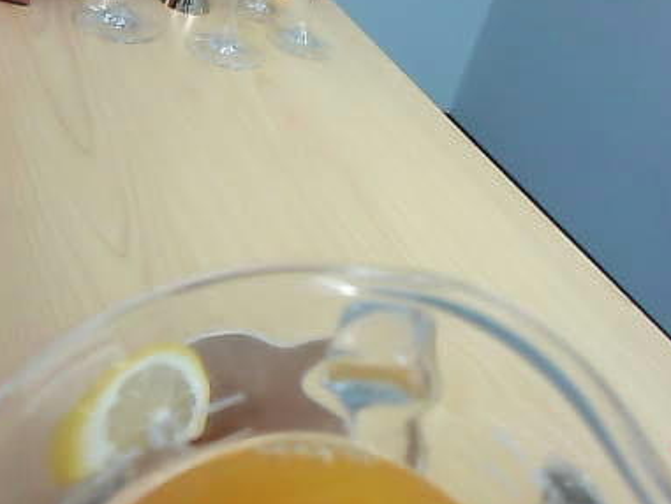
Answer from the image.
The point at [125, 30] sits 761 mm from the camera.
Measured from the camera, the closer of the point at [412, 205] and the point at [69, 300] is the point at [69, 300].
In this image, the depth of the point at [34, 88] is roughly 635 mm.
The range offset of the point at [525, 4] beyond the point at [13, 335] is 1663 mm.
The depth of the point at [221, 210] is 574 mm.
